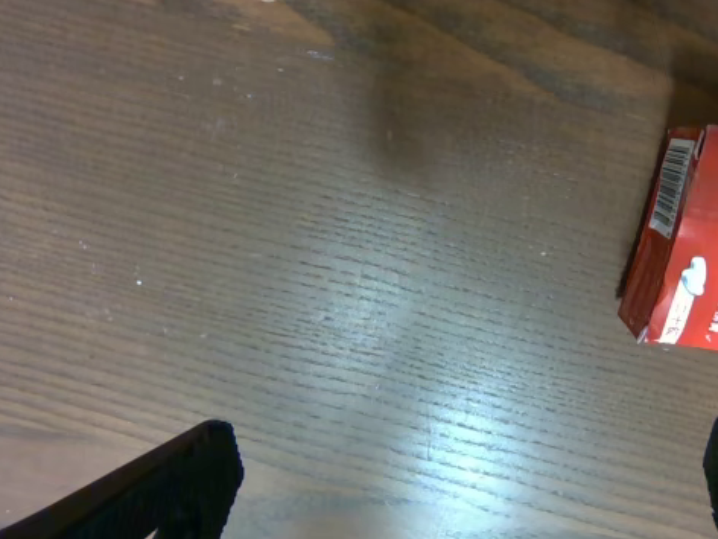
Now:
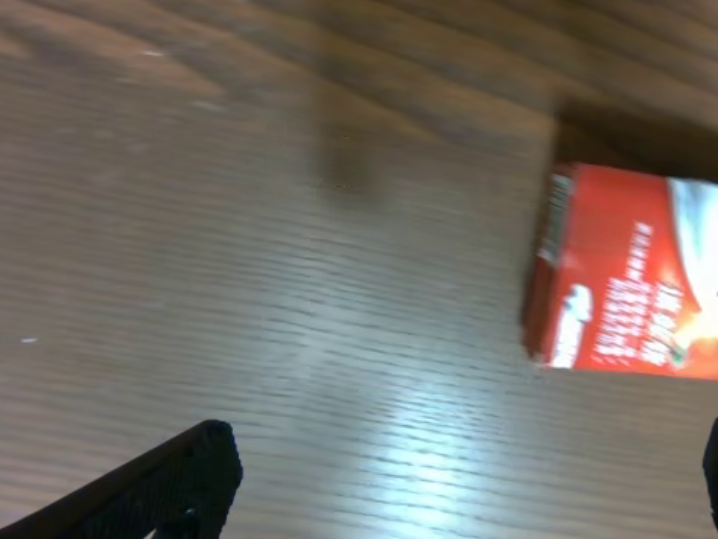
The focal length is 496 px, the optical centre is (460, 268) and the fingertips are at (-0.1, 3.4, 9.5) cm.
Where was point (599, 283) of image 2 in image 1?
out of view
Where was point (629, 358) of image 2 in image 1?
out of view
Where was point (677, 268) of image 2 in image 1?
out of view
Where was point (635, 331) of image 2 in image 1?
out of view
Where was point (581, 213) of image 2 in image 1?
[707, 180]
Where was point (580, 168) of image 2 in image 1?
[709, 130]
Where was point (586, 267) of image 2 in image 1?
[705, 237]
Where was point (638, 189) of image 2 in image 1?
out of view
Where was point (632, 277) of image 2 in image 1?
out of view
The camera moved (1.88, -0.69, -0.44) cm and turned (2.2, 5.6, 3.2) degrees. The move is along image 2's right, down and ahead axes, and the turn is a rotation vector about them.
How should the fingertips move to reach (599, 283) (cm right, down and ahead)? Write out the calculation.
In image 1: out of view, so can't triangulate
Depth ~ 16.3 cm
Right of the camera = (x - centre x) * depth / focal length = (599 - 460) * 16.3 / 496 = 4.6 cm
Down from the camera = (y - centre y) * depth / focal length = (283 - 268) * 16.3 / 496 = 0.5 cm
Offset = (right, down, depth) - fingertips = (4.6, 0.5, 16.3) - (-0.1, 3.4, 9.5) = (4.7, -2.9, 6.8) cm
If I closed now, would that point be between the fingertips? no
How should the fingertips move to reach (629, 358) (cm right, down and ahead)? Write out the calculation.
In image 1: out of view, so can't triangulate
Depth ~ 17.1 cm
Right of the camera = (x - centre x) * depth / focal length = (629 - 460) * 17.1 / 496 = 5.8 cm
Down from the camera = (y - centre y) * depth / focal length = (358 - 268) * 17.1 / 496 = 3.1 cm
Offset = (right, down, depth) - fingertips = (5.8, 3.1, 17.1) - (-0.1, 3.4, 9.5) = (5.9, -0.3, 7.6) cm
If I closed now, would that point be between the fingertips? no
